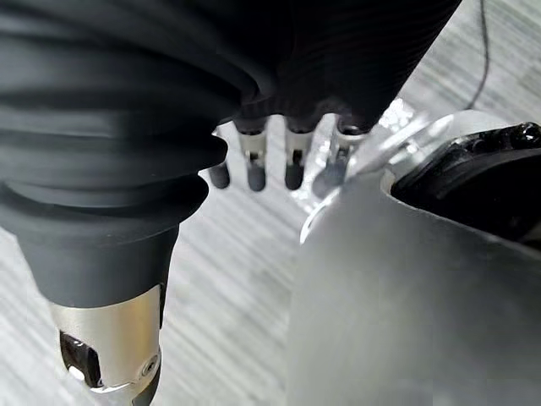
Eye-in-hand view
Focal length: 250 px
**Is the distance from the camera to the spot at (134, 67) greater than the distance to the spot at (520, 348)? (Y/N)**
N.

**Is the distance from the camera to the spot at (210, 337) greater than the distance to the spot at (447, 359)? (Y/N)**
Y.

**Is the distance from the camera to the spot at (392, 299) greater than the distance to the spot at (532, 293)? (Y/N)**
Y.

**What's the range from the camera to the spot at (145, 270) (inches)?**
2.8

